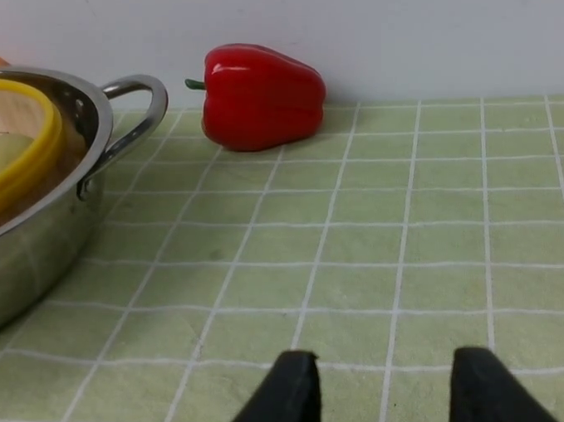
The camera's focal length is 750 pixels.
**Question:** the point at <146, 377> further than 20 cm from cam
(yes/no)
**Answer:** yes

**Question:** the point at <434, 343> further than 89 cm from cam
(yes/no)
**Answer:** no

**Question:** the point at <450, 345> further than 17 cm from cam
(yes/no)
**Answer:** yes

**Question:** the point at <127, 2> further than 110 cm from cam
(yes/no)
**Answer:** no

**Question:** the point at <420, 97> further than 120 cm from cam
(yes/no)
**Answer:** no

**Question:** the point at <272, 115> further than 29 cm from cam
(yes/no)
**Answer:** yes

